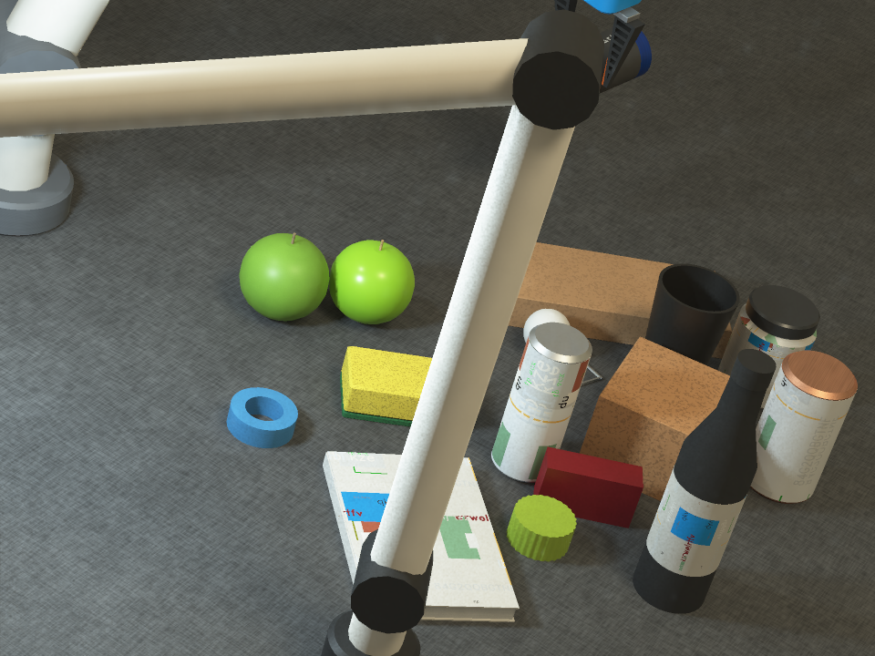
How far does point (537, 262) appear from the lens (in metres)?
2.123

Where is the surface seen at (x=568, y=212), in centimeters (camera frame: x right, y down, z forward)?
(13.0, -11.5, 227.4)

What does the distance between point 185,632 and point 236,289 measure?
17.63 inches

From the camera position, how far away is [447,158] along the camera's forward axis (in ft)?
7.561

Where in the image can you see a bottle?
(705, 494)

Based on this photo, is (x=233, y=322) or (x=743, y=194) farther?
(x=743, y=194)

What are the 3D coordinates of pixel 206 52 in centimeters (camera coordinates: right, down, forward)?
(-23.9, -28.5, 236.6)

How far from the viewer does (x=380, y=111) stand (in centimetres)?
140.3

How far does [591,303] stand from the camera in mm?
2087

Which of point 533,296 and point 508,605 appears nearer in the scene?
point 508,605

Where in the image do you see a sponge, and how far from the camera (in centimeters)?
(382, 385), 191.0 centimeters

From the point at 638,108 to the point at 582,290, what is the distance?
1.450ft

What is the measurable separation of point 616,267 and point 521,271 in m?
0.700

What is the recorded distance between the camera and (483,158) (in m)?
2.321

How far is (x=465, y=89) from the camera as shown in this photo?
1382 millimetres

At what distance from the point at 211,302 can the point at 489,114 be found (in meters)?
0.508

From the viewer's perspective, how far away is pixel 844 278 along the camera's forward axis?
2.296 metres

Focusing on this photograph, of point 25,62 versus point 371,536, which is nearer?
point 371,536

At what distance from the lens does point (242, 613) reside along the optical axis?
1.698 meters
